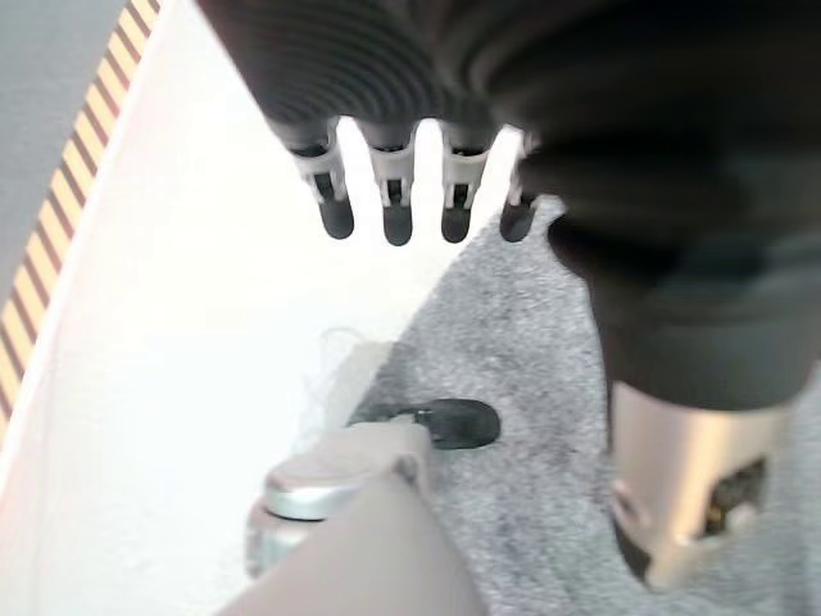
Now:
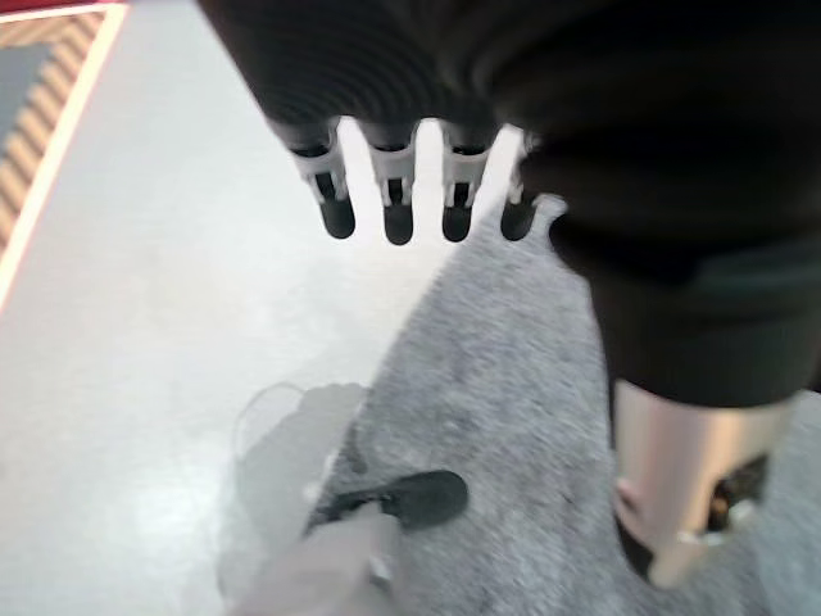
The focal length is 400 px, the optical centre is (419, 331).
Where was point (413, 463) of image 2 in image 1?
[450, 389]
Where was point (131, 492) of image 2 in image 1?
[200, 373]
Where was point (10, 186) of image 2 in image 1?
[113, 86]
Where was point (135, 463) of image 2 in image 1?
[204, 350]
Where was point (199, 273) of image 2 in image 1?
[271, 183]
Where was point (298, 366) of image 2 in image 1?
[353, 283]
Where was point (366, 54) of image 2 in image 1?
on the gripper
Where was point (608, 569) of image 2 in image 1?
hidden
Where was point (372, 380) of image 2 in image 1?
[422, 305]
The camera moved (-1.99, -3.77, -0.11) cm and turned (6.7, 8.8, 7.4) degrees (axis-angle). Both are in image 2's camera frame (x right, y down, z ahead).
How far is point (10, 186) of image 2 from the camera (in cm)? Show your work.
In image 1: (113, 86)
Lens distortion: small
Without the rotation = (113, 86) rotated by (-6.7, -8.8, -7.4) degrees = (-4, 164)
Disparity in y = 164 - 186 = -22 px
Pixels from centre = 164 - 331 = -167 px
Depth = (focal length × move down - pixels from centre × move ahead) / disparity = (400 × (-3.77) - (-167) × (-0.11)) / (-22) = (-1508 - 18.37) / (-22) = -1526.37 / (-22) = 69.4 cm
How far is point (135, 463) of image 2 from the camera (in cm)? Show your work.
In image 1: (204, 350)
Lens distortion: small
Without the rotation = (204, 350) rotated by (-6.7, -8.8, -7.4) degrees = (120, 437)
Disparity in y = 437 - 463 = -26 px
Pixels from centre = 437 - 331 = 106 px
Depth = (focal length × move down - pixels from centre × move ahead) / disparity = (400 × (-3.77) - 106 × (-0.11)) / (-26) = (-1508 - (-11.66)) / (-26) = -1496.34 / (-26) = 57.6 cm
